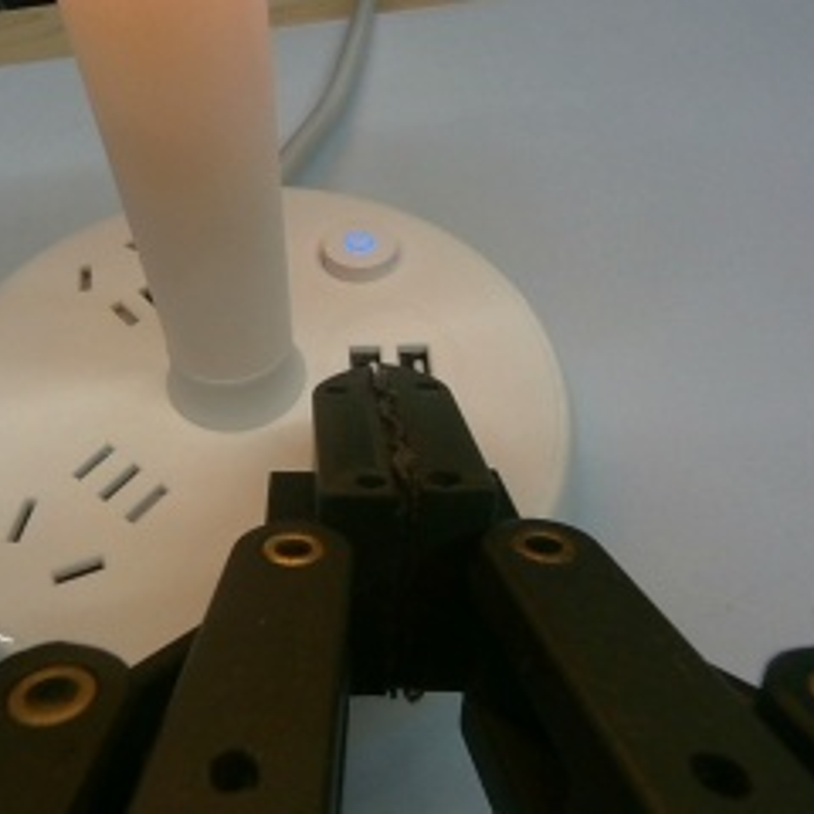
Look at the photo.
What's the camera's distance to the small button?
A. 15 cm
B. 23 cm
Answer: A
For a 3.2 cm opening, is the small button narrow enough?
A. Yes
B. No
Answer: A
